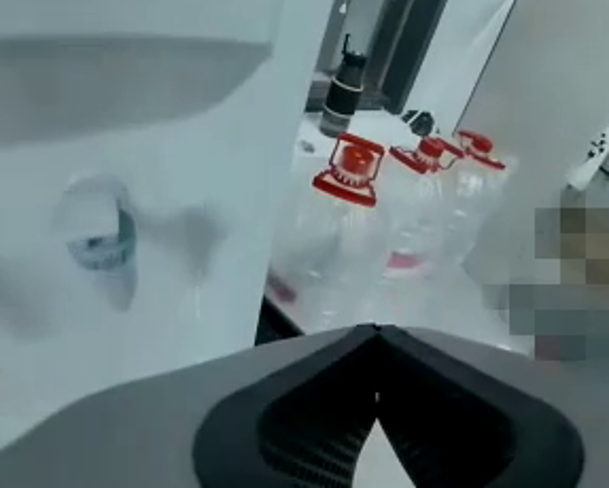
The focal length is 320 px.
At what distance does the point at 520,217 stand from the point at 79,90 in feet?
3.757

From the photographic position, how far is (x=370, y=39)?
113.1 cm

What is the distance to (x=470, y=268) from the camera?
1.134 meters

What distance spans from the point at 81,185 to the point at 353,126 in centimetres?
95.4

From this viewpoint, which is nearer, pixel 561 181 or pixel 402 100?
pixel 561 181

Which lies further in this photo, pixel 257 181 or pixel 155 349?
pixel 155 349

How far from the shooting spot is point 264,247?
20.3 cm

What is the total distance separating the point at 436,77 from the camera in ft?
3.246

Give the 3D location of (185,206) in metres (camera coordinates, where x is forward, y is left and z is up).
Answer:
(0.166, 0.062, 0.017)

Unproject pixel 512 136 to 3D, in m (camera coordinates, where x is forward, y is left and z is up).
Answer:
(0.847, -0.664, 0.325)

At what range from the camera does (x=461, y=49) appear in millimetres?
874

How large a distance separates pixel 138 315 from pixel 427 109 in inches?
45.57

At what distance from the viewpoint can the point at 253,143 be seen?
145mm

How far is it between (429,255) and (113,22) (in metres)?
0.859

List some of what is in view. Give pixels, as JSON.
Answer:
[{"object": "blue tap", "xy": [100, 247]}]

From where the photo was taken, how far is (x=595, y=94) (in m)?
0.602

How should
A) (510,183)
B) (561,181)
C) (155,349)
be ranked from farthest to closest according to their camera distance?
(510,183)
(561,181)
(155,349)

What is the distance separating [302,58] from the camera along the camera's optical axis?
0.393 ft
